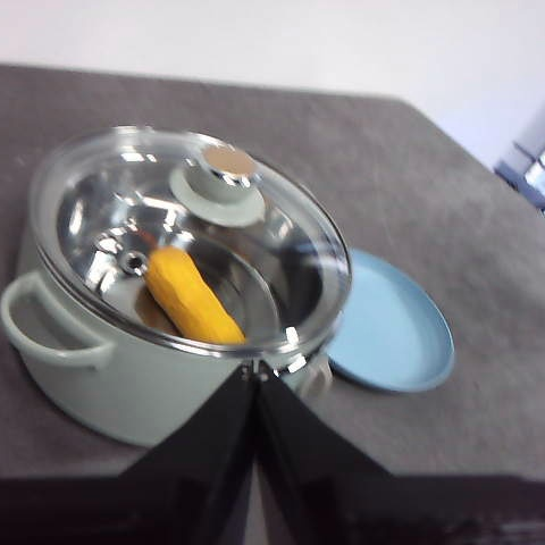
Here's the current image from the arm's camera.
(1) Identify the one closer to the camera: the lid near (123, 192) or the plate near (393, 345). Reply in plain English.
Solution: Between the lid near (123, 192) and the plate near (393, 345), the one more in the foreground is the lid.
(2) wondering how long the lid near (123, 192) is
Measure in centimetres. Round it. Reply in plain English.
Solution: Along its longest axis, the lid near (123, 192) measures 24 centimetres.
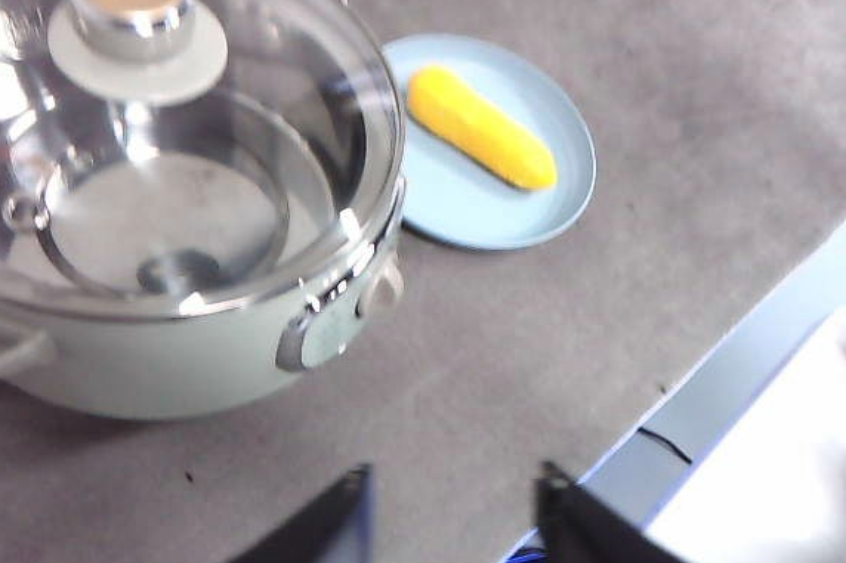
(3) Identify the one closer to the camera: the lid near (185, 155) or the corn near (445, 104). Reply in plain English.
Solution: Between the lid near (185, 155) and the corn near (445, 104), the one more in the foreground is the lid.
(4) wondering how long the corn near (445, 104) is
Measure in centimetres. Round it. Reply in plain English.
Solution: Along its longest axis, the corn near (445, 104) measures 13 centimetres.
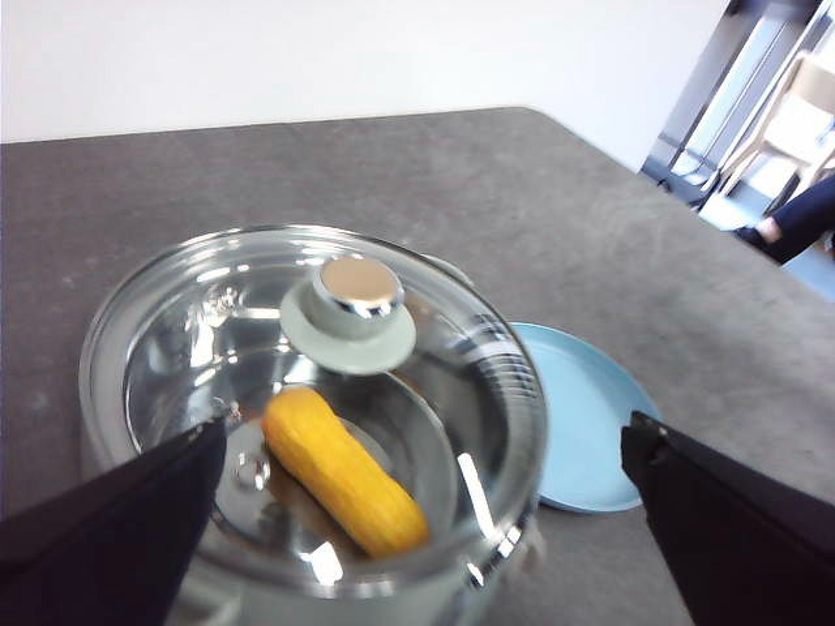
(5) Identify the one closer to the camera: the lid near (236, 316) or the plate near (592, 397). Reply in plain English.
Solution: Between the lid near (236, 316) and the plate near (592, 397), the one more in the foreground is the lid.
